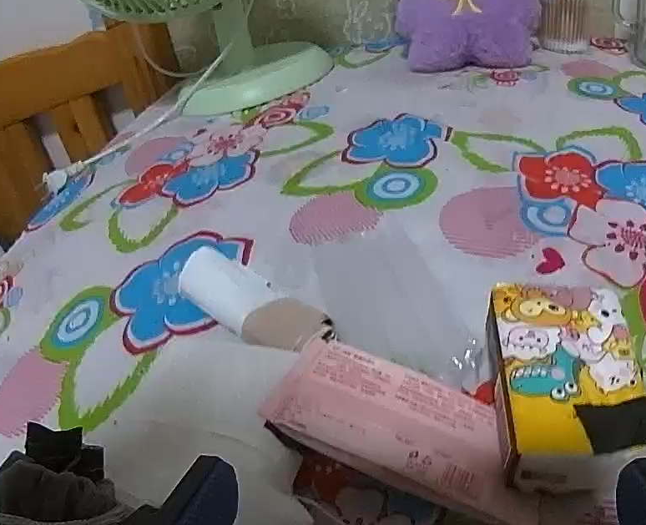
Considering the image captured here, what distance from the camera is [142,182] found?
40.6 cm

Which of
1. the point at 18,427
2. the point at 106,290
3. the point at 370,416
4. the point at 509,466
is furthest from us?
the point at 106,290

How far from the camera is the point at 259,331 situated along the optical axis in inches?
8.38

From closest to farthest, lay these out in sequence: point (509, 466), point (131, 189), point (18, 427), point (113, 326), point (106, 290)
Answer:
1. point (509, 466)
2. point (18, 427)
3. point (113, 326)
4. point (106, 290)
5. point (131, 189)

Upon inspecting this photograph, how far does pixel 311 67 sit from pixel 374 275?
0.336m

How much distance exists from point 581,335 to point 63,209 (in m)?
0.411

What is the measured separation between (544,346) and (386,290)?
9.5 centimetres

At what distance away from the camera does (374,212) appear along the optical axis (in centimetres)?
28.8

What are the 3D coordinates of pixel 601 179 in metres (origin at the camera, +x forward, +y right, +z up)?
(0.271, 0.162, 0.053)

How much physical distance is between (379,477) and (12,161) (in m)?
0.886

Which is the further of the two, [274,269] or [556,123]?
[556,123]

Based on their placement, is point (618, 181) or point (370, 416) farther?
point (618, 181)

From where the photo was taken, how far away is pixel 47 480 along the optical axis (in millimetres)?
111

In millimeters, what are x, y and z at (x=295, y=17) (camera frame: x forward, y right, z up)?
(596, -47, 306)

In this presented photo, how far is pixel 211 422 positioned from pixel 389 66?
434mm

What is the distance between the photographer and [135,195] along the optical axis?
15.10 inches

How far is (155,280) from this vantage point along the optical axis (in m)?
0.288

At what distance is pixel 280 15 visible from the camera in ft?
1.959

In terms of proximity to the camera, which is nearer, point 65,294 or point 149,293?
point 149,293

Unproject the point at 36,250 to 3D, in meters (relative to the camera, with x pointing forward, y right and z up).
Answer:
(0.368, -0.232, 0.016)

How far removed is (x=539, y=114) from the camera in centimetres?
35.2

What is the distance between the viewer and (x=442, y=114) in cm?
37.7

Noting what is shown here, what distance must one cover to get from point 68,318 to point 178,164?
172 millimetres
